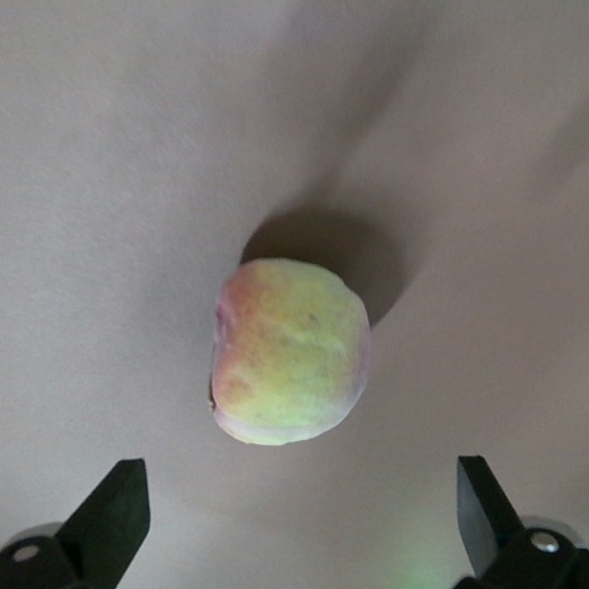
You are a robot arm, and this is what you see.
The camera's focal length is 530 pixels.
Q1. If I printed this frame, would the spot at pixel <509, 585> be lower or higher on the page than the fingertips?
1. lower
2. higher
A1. 1.

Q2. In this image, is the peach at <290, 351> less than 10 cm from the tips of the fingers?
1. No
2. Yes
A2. 2.

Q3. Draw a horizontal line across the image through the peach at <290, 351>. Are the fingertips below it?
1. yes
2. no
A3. 1.

